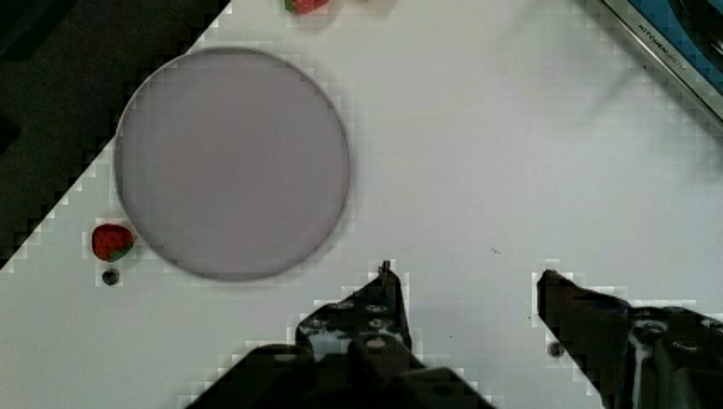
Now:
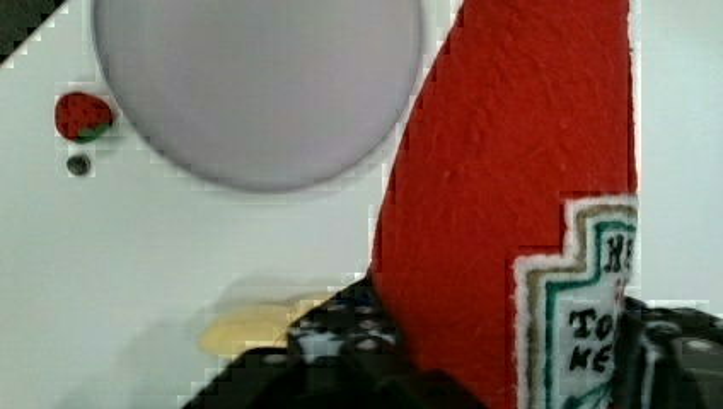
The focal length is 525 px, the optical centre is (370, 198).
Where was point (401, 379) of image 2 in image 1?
on the gripper
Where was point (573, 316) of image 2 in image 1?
moved
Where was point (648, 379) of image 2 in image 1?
on the gripper
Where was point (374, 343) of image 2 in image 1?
on the gripper
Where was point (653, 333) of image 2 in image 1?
on the gripper
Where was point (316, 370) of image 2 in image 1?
on the gripper
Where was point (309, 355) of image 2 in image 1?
on the gripper
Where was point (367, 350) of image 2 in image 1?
on the gripper
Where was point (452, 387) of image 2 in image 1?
on the gripper
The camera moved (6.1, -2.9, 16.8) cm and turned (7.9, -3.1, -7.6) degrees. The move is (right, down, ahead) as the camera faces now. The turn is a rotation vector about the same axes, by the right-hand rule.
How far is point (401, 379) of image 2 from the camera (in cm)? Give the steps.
In image 1: it moves with the camera, so can't triangulate
Depth by eye ≈ 8.9 cm
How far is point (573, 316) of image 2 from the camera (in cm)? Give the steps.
In image 1: it moved, so can't triangulate
Depth by eye ≈ 11.0 cm
